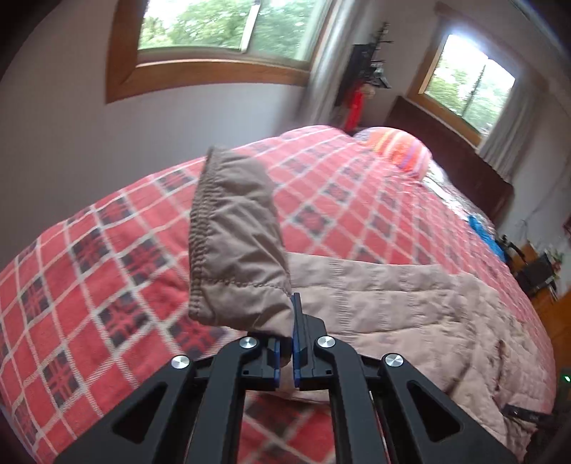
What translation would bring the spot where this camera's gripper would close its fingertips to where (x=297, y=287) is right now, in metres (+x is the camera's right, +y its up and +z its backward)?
(0.013, -0.009, -0.088)

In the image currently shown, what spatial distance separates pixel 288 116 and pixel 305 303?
1650 mm

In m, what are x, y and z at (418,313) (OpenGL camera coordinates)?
(0.163, -0.086, -0.223)

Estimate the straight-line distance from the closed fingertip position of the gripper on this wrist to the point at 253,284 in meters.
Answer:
0.046

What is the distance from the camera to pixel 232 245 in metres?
0.093

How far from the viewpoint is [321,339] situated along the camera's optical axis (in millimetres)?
80

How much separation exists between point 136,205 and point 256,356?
25.4 centimetres

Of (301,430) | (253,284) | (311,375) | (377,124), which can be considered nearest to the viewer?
(311,375)

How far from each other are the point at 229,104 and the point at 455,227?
1195 mm

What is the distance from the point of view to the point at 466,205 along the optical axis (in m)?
1.642

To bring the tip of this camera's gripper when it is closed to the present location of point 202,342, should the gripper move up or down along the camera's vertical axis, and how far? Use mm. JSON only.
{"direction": "down", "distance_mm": 49}

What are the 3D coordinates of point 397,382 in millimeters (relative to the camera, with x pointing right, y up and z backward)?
(36, -44, -53)

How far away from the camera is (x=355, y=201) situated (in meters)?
0.364

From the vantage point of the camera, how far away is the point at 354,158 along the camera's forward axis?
1.665 feet

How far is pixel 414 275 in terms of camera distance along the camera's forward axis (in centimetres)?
25.9

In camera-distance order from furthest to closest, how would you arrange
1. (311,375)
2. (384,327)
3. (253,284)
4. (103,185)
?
(103,185)
(384,327)
(253,284)
(311,375)

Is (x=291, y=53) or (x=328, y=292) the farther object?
(x=291, y=53)

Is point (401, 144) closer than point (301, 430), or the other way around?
point (301, 430)

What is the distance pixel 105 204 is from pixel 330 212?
12.69 inches

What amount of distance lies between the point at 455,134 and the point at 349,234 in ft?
8.330

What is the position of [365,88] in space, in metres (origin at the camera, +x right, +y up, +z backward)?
(0.774, 1.487, -1.630)

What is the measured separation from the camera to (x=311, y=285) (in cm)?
22.3

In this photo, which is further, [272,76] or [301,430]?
[272,76]

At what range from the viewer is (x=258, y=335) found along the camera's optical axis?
0.280 feet

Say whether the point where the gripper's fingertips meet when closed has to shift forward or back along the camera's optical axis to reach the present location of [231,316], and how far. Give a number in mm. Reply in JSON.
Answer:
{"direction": "back", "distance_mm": 48}

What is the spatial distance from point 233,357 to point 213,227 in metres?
0.056

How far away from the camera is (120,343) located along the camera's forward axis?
136mm
